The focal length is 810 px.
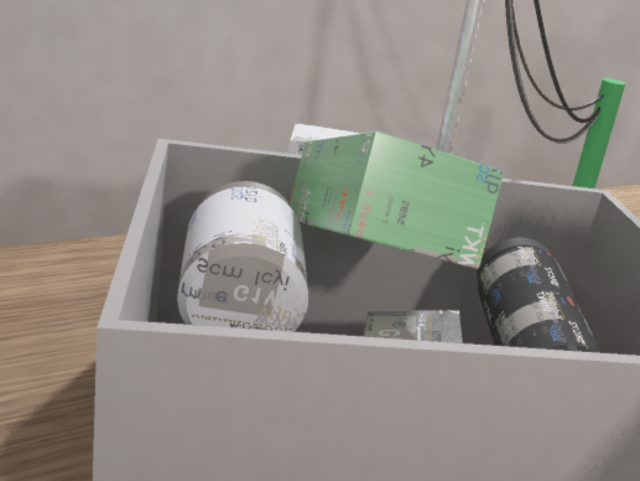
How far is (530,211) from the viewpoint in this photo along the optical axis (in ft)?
2.351

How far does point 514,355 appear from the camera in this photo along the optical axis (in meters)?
0.429

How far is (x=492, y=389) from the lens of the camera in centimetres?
43.7

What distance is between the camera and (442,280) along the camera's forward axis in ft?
2.426

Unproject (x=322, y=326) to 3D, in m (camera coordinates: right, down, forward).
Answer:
(0.003, 0.080, 0.750)

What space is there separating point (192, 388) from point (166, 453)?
1.70 inches

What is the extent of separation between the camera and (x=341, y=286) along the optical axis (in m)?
0.734

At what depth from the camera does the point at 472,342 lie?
2.529 ft

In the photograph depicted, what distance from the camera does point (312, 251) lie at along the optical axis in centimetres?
71.6

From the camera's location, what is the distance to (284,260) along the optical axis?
525 millimetres

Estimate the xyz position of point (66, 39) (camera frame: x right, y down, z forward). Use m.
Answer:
(-0.316, -0.252, 1.046)

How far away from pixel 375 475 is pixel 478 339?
34.0 centimetres

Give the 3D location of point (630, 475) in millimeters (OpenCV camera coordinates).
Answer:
(188, 142, 472)

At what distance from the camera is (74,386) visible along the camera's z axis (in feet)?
2.093
